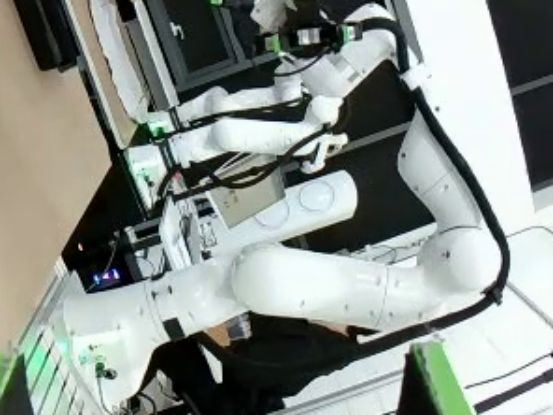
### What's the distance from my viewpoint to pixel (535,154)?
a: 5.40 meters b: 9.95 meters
a

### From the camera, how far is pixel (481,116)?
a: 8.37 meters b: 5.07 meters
b

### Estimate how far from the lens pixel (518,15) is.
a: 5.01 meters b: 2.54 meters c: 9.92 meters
a

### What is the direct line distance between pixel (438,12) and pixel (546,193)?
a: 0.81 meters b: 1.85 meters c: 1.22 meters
b

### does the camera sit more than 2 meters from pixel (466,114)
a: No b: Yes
b

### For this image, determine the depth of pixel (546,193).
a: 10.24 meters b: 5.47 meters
b

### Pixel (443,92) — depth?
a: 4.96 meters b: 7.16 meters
a

